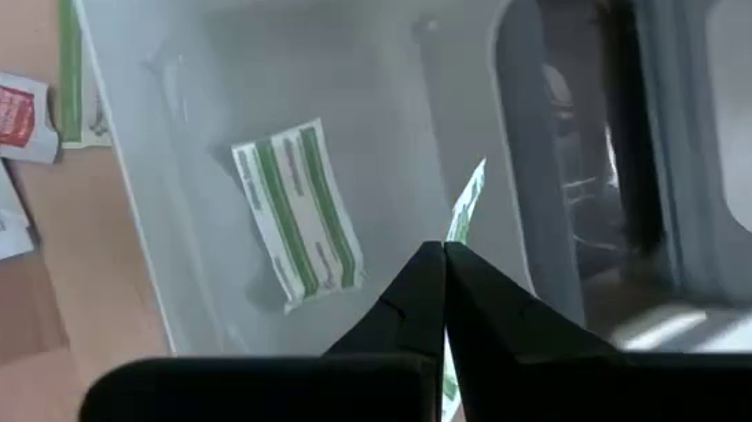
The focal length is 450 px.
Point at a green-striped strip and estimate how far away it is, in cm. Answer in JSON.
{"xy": [65, 29], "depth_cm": 16.8}
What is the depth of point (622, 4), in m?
0.270
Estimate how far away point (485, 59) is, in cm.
18.6
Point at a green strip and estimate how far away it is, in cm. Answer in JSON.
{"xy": [310, 139], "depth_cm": 20.4}
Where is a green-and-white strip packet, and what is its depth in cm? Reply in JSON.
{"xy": [289, 182], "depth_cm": 20.2}
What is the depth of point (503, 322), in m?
0.067
